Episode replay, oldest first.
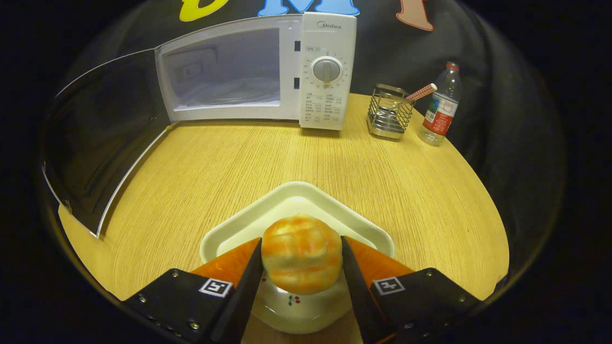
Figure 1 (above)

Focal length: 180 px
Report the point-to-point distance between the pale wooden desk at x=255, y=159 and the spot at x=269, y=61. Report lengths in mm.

The distance is about 203 mm.

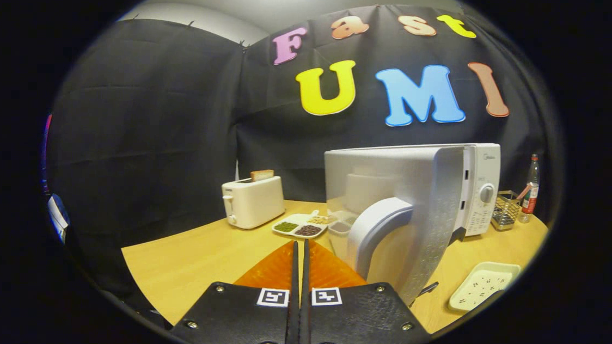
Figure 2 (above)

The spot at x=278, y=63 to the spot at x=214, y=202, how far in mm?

Best guess: 1012 mm.

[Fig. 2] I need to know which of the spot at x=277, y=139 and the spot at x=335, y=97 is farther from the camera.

The spot at x=277, y=139 is further.

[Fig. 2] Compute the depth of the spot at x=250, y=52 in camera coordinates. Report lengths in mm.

It's about 995 mm away.

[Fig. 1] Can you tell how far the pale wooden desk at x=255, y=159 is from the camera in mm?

269 mm.

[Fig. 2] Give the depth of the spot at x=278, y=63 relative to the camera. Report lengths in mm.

It's about 877 mm away.

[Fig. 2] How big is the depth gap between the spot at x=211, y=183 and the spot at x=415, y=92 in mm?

That's about 340 mm.

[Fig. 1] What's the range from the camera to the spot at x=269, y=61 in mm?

250 mm from the camera.

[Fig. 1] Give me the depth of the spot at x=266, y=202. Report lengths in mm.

The camera is 190 mm from the spot at x=266, y=202.

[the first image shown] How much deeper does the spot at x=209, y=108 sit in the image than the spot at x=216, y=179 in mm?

Depth difference is 83 mm.

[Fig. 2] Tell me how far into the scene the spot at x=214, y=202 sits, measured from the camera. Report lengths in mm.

The depth is 897 mm.

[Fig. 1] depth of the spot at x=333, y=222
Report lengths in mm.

Somewhere near 181 mm.

